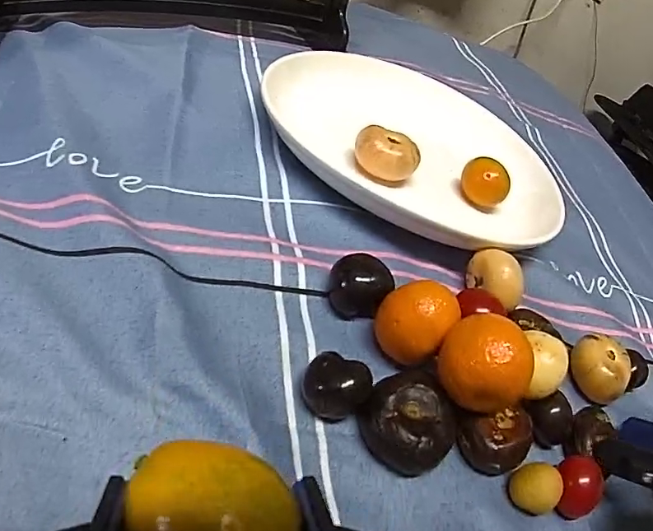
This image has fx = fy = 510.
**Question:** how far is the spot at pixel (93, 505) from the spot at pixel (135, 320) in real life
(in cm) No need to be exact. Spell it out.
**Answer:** nine centimetres

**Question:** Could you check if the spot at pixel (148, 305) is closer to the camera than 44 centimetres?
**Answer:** yes

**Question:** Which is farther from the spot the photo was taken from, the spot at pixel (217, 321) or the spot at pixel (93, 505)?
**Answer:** the spot at pixel (217, 321)

